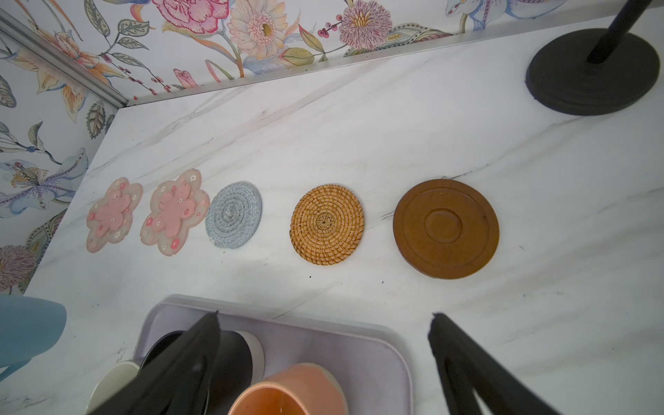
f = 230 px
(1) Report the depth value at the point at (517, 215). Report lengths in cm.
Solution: 25.4 centimeters
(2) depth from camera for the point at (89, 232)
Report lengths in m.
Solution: 0.493 meters
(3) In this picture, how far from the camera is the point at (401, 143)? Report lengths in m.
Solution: 0.330 meters
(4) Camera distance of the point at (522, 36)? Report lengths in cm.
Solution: 32.7 centimeters
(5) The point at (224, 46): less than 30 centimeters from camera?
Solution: no
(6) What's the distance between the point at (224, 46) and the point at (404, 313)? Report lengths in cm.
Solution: 55.2 centimeters
